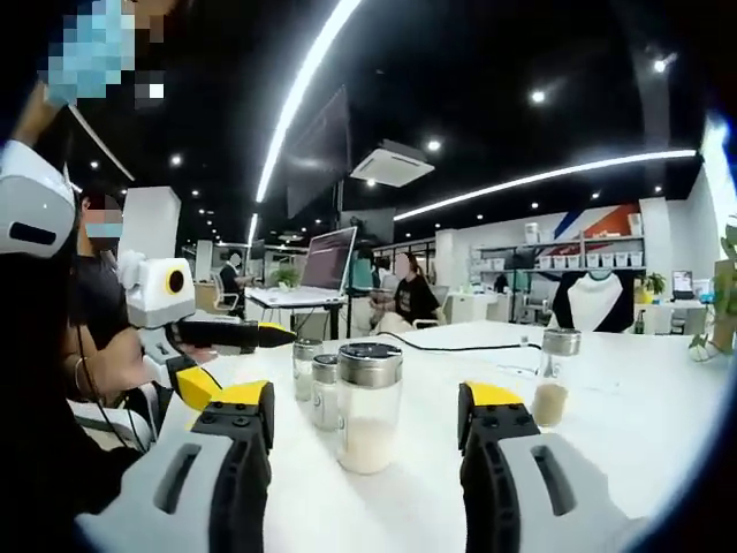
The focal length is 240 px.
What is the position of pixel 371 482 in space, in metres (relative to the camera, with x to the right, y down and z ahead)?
(0.004, 0.182, 0.158)

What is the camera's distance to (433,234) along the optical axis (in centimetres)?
589.1

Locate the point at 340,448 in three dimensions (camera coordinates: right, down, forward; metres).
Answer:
(-0.024, 0.157, 0.181)

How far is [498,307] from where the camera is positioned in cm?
360.7

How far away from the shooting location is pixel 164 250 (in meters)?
3.550

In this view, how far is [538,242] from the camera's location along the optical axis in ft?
13.639

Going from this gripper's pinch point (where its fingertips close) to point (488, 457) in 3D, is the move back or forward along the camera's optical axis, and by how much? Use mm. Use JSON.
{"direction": "back", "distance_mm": 81}

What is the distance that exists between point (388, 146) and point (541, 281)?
154.36 inches

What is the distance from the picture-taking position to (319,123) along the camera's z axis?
797 millimetres

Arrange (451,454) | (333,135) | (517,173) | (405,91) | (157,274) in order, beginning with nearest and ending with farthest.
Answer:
(157,274), (451,454), (333,135), (405,91), (517,173)

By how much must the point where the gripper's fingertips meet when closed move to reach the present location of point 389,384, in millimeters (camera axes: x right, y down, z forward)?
(7, 29, 49)

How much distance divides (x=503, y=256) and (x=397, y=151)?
3630mm

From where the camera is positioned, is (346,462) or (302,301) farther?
(302,301)

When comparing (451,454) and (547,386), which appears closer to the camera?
(451,454)

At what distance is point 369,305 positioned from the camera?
2346 mm

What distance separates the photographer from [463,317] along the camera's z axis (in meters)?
3.299

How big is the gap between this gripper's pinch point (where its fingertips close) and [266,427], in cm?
7.2

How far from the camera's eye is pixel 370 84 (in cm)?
199.7

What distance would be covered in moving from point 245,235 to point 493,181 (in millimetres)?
5629

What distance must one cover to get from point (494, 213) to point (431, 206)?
5.972 ft

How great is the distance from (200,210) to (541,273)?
26.105ft

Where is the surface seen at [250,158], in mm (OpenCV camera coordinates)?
(-1875, -1918, 3286)

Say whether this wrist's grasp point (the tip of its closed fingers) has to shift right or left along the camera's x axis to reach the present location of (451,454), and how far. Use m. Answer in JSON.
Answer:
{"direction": "right", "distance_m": 0.078}

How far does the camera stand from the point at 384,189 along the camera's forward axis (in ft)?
15.188

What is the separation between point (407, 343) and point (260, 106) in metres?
3.003

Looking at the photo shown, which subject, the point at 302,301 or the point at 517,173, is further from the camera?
the point at 517,173

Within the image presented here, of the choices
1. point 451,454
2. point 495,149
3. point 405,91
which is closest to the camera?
point 451,454
